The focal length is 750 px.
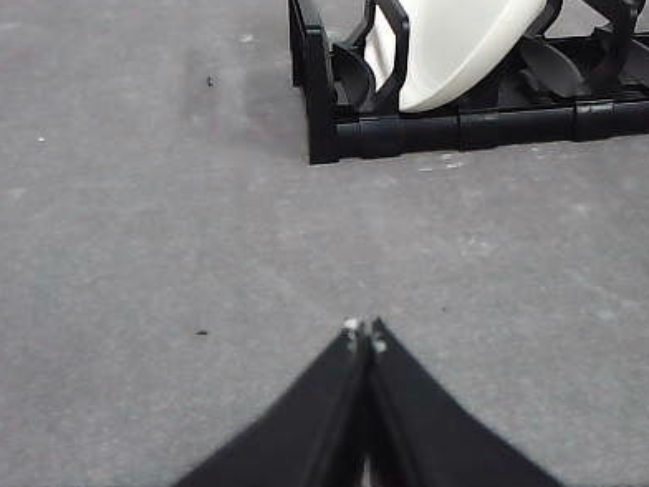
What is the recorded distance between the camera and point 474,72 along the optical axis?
0.369 metres

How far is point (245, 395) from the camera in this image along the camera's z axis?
0.285m

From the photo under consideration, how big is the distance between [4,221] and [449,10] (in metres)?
0.274

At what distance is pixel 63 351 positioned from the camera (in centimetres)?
30.5

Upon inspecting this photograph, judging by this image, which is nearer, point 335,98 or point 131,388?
point 131,388

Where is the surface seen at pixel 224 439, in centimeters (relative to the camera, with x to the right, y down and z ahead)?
(-3.5, 6.8, 26.9)

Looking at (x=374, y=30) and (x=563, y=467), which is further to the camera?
(x=374, y=30)

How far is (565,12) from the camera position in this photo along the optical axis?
593 mm

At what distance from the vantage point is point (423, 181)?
1.309 ft

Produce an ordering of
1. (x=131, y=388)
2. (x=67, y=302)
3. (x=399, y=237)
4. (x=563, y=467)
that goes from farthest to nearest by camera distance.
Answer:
1. (x=399, y=237)
2. (x=67, y=302)
3. (x=131, y=388)
4. (x=563, y=467)

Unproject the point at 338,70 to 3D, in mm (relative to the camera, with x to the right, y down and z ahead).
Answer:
(9, -110, 471)

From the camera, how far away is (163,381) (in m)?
0.291

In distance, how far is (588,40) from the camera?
514mm

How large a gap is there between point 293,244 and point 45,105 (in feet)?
0.725

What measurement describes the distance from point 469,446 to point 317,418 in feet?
0.064

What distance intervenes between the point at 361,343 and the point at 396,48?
1.048 feet

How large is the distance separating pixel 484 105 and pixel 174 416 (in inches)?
9.79

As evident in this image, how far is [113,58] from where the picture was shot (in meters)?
0.540

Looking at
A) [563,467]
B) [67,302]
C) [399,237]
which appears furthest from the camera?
[399,237]

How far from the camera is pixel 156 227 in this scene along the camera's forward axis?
1.215 feet

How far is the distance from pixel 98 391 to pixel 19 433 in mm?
29

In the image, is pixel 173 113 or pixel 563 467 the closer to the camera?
pixel 563 467

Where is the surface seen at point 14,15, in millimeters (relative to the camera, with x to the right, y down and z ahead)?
(-250, -184, 612)
